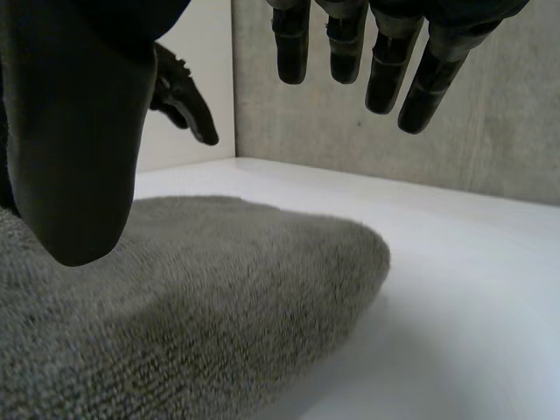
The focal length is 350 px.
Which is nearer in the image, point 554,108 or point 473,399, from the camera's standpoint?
point 473,399

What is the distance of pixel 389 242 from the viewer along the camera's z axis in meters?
0.354

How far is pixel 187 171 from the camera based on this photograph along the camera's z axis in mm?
734

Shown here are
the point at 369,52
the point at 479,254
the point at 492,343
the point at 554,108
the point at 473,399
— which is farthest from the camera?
the point at 369,52

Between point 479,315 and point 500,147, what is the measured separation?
0.400 meters

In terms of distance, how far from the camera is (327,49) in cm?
68.9

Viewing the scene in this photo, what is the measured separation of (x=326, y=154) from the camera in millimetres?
748

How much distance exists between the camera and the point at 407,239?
36.6 cm

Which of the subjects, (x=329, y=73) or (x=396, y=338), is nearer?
(x=396, y=338)

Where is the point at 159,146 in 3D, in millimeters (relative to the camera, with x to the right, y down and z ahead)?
(-262, -135, 770)

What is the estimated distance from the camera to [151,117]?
0.747 meters

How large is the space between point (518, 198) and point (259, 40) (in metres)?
0.626

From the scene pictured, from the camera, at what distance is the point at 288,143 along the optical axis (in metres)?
0.814

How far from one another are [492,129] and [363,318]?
0.454 metres

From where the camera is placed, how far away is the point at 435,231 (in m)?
0.391

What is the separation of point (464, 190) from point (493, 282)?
13.53 inches

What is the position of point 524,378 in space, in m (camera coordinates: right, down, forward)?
(0.127, 0.088, 0.176)

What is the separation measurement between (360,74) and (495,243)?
420 mm

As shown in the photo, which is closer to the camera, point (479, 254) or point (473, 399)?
point (473, 399)

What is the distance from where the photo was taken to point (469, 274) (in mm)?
288

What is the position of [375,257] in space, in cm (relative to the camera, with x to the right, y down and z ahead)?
(5.8, 3.0, 20.2)

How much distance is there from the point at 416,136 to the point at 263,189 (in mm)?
288

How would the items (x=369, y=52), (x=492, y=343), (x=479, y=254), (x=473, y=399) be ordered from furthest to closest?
(x=369, y=52), (x=479, y=254), (x=492, y=343), (x=473, y=399)
